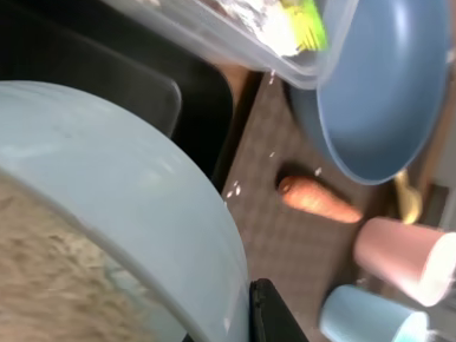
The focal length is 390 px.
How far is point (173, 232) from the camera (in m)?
0.07
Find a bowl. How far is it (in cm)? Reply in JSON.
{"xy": [99, 166], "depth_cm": 7.1}
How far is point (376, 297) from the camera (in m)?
0.39
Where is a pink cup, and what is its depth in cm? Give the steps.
Location: (409, 254)
Endpoints: (399, 288), (412, 226)
Size in the image = √((412 − 399)² + (288 − 226)²) = 63 px
True size ≈ 6.3 cm
Depth = focal length × true size ÷ size in the image = 390 × 6.3 ÷ 63 = 39.0 cm
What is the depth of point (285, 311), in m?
0.07
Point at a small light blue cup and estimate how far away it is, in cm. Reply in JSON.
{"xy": [377, 330], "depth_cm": 35.1}
